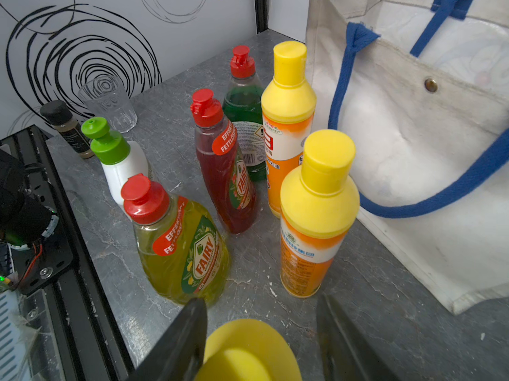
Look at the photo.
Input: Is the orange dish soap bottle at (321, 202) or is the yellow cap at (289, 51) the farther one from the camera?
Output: the yellow cap
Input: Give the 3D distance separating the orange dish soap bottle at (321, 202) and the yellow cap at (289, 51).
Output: 12 cm
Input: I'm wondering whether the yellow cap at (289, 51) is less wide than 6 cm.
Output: yep
